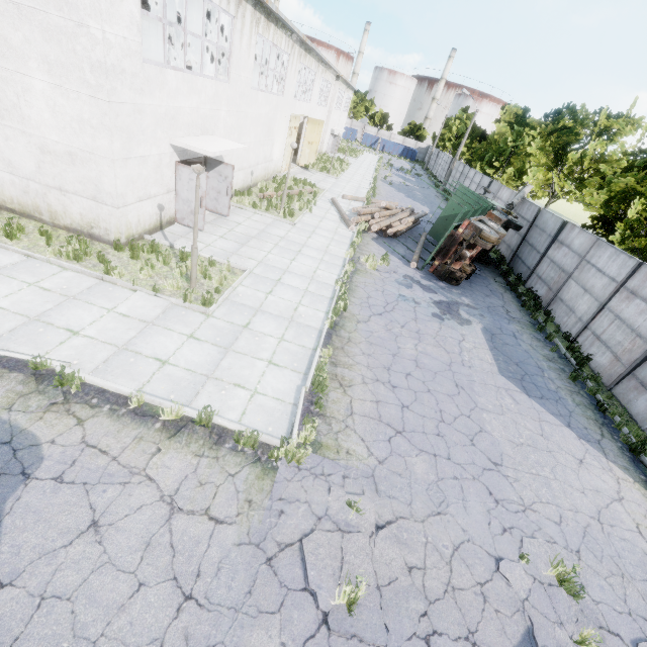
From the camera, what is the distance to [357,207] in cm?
2088

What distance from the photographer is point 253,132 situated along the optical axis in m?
17.2

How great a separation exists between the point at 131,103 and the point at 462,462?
12159 millimetres

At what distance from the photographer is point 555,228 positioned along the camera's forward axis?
54.5 ft

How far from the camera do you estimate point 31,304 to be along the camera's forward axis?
23.8 feet

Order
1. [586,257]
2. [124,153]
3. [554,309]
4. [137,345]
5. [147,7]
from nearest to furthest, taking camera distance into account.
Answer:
[137,345] → [124,153] → [586,257] → [554,309] → [147,7]

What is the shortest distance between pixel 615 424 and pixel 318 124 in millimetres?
29827

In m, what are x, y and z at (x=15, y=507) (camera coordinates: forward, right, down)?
(4.27, -4.06, 2.43)

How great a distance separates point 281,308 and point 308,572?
21.9ft

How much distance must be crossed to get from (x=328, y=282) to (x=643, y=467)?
10.3 metres

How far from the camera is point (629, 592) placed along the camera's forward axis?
5520 mm

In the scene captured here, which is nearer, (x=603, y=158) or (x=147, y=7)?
(x=603, y=158)

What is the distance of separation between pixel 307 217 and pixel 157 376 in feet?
44.0

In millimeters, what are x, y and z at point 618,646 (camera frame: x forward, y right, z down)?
(4816, 4387, 4809)

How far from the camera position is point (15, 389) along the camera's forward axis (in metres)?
5.53

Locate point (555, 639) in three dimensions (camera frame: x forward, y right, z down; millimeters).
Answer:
(4676, 3353, 4566)

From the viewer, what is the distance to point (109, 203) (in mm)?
9391

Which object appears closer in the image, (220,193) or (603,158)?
(220,193)

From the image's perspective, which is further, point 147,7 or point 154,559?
point 147,7

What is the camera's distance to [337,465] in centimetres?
602

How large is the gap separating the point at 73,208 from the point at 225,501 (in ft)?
32.2

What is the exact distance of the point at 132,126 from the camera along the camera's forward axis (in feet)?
29.6

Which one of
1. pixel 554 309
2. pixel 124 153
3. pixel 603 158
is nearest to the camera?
pixel 124 153
